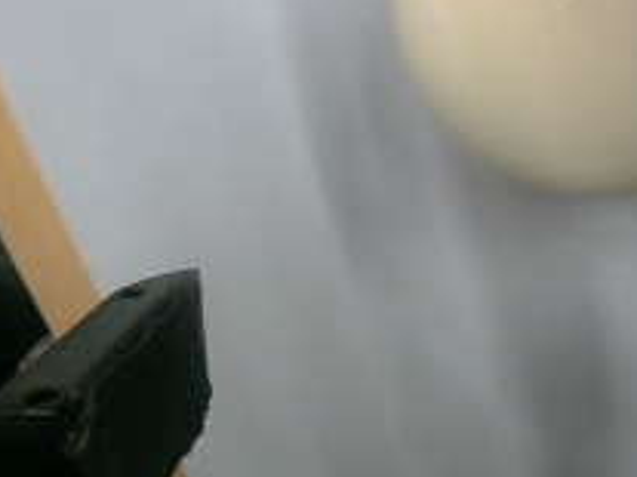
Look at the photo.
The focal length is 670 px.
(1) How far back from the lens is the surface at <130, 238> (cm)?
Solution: It's about 16.1cm away.
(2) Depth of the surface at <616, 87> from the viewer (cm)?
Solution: 9.4cm from the camera.
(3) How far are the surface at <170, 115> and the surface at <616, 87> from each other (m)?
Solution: Looks like 0.092m.
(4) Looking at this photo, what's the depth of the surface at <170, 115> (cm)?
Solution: The camera is 14.9cm from the surface at <170, 115>.
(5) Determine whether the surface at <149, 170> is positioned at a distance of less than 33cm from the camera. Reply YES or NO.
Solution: YES
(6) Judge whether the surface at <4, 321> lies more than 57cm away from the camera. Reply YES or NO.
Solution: NO
